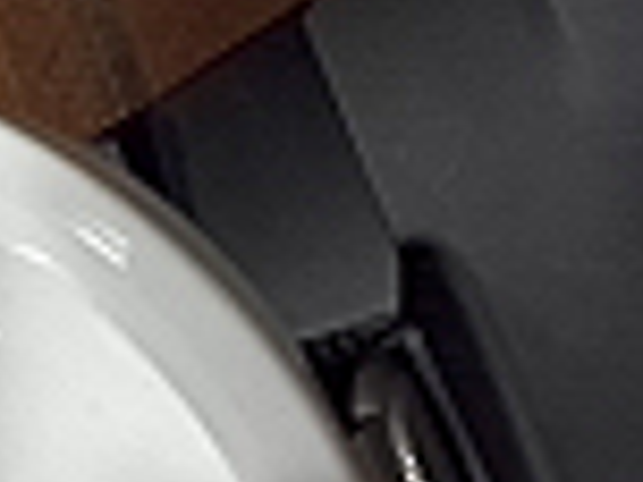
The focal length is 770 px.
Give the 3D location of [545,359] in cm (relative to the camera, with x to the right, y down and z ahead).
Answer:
(12.6, 6.9, 47.2)

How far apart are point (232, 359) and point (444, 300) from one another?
36.9 cm

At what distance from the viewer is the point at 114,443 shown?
5.94 inches

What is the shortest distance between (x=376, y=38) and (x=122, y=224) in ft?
1.319

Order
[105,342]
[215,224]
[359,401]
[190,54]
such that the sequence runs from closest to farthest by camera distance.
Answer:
1. [105,342]
2. [359,401]
3. [215,224]
4. [190,54]

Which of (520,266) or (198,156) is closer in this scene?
(520,266)

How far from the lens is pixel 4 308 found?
0.476ft

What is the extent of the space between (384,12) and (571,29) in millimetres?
107

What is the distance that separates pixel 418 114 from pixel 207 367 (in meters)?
0.388

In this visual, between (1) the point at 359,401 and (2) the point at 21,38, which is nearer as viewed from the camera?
(1) the point at 359,401

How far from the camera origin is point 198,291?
4.83 inches

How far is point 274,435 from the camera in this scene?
126mm

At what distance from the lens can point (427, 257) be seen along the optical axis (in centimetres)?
49.4

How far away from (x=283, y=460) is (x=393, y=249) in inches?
16.12

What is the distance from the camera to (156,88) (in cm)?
88.6

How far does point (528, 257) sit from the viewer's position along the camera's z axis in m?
0.473

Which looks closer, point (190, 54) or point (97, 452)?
point (97, 452)

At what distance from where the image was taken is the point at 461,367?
0.471 m

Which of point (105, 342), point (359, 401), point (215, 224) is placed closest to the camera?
point (105, 342)

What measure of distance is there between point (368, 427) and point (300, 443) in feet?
1.014

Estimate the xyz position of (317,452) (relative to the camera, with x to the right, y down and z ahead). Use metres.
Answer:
(-0.001, 0.035, 0.126)

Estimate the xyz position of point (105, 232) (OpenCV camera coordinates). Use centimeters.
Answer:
(-3.4, -0.1, 11.9)

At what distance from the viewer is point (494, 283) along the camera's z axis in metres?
0.481
